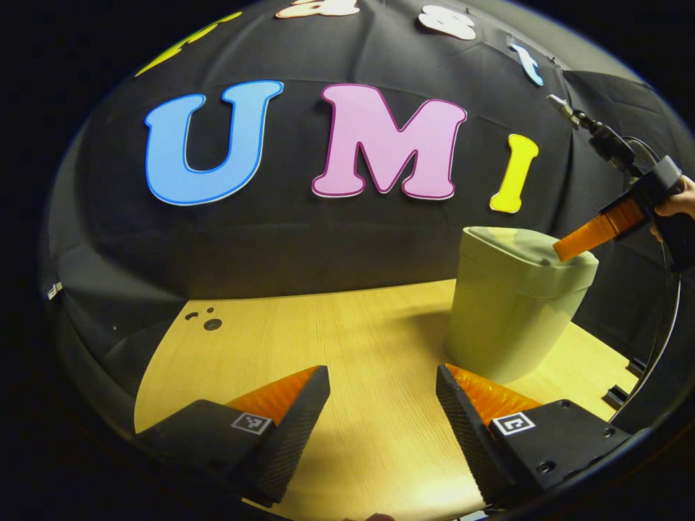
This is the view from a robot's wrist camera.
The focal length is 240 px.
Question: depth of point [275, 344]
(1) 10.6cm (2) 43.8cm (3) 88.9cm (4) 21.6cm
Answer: (2)

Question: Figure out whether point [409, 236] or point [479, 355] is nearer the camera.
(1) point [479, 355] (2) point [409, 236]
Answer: (1)

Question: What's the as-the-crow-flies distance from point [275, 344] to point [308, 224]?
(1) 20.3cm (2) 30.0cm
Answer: (2)

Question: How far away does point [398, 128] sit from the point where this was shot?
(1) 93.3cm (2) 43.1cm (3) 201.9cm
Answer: (2)

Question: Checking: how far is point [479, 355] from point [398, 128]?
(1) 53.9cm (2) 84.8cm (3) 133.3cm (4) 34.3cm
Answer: (1)

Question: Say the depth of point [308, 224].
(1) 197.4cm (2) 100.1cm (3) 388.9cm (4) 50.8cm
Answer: (4)

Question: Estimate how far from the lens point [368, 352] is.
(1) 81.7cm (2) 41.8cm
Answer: (2)

